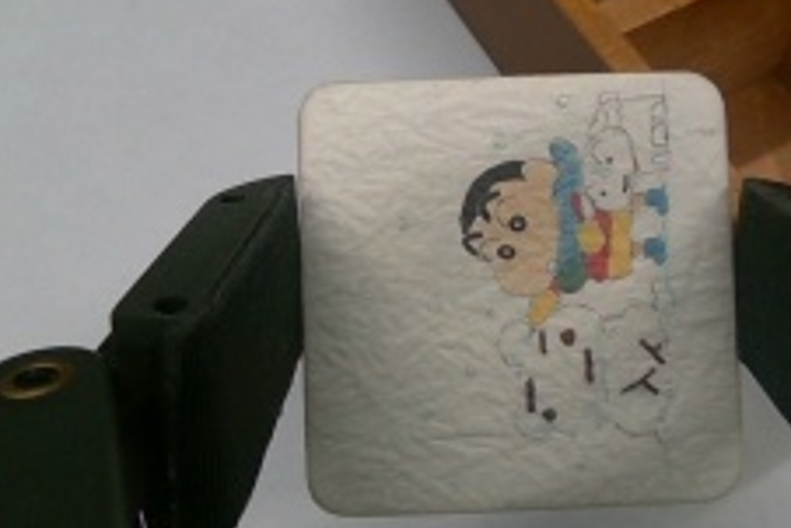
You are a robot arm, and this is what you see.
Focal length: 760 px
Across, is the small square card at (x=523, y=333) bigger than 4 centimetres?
Yep.
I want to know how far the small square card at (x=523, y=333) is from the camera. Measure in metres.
0.092 metres.
